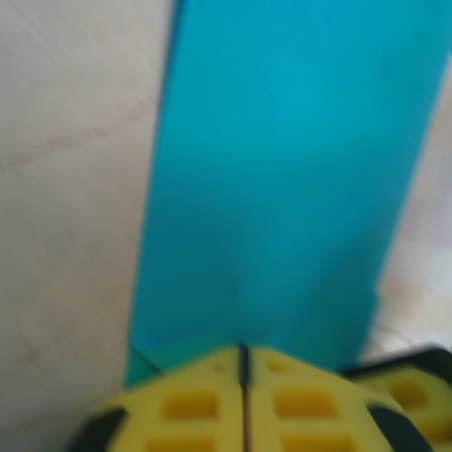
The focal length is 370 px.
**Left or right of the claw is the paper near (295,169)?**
Right, that's it.

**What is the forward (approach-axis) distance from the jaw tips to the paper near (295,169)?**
It's 0.017 m.

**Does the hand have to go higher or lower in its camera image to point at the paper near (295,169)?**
Up in the wrist-cam view.

